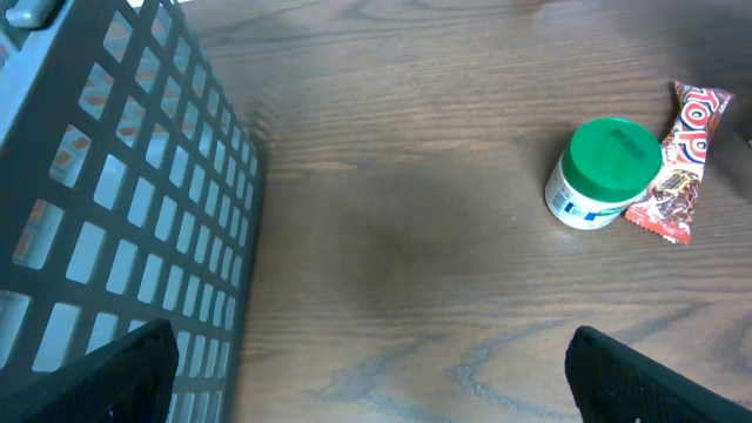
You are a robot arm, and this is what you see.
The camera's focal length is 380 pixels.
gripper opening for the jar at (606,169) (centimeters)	6
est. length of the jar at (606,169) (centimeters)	10
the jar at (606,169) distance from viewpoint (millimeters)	286
